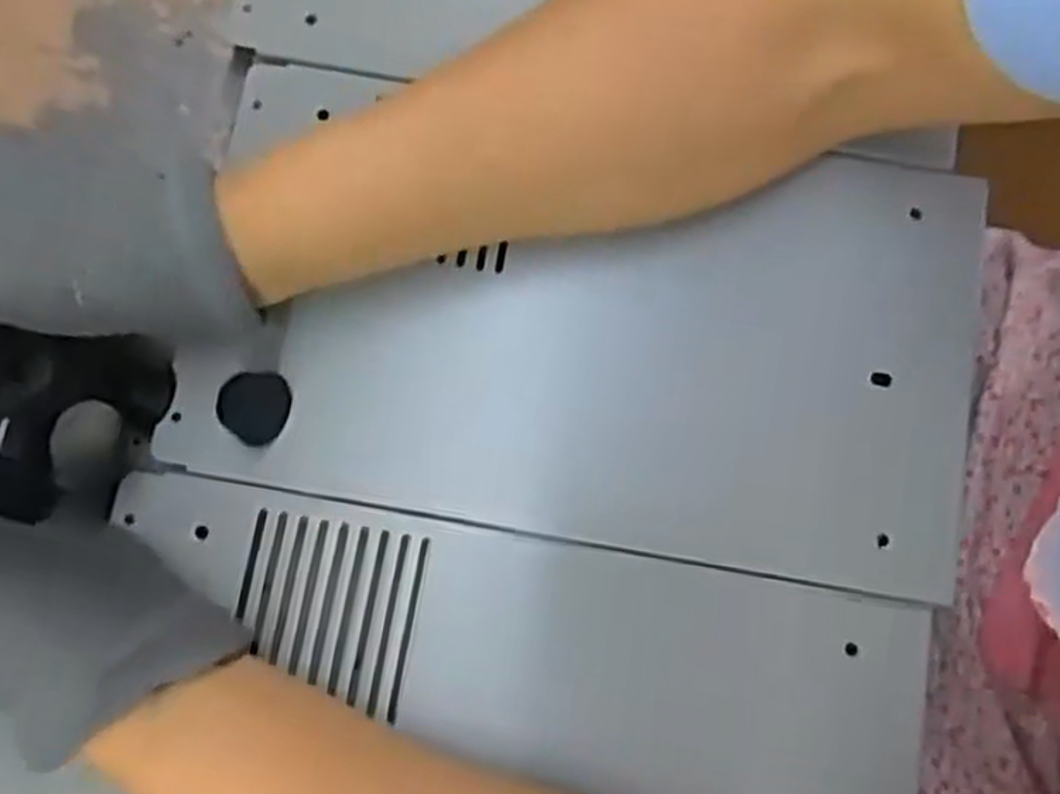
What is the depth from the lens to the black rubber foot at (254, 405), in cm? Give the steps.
Edges: (215, 408), (291, 408)
Physical span across the view ≈ 2.5 cm
Apparent span = 291 - 215 = 76 px
Focal length ≈ 990 px
Distance from the camera = focal length × physical span / apparent span = 990 × 2.5 / 76 = 32.6 cm
